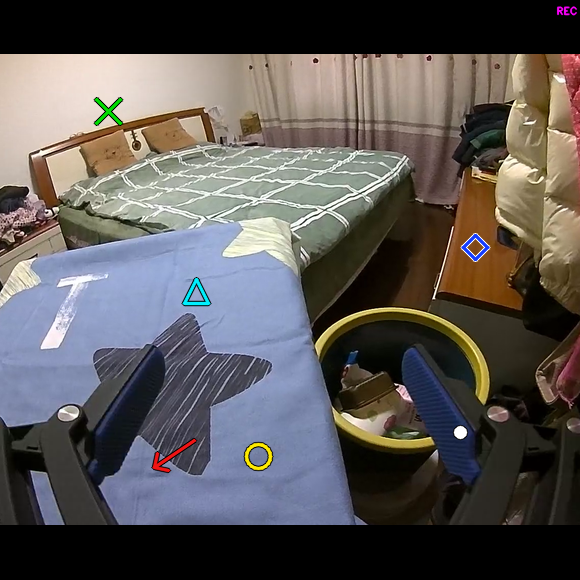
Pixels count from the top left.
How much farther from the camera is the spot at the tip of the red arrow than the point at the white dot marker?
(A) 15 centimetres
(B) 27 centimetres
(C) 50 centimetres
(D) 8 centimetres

A

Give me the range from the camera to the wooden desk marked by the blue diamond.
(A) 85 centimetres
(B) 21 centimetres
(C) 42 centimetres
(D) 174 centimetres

A

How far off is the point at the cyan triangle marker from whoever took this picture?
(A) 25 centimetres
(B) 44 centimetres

B

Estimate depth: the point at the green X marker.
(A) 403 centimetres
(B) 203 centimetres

B

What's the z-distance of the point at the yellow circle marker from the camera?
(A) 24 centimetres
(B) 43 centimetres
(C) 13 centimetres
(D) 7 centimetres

A

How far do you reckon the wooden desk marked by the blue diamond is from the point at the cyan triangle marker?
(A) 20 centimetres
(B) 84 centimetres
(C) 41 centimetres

B

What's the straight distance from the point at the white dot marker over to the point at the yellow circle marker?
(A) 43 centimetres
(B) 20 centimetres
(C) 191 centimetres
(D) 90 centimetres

B

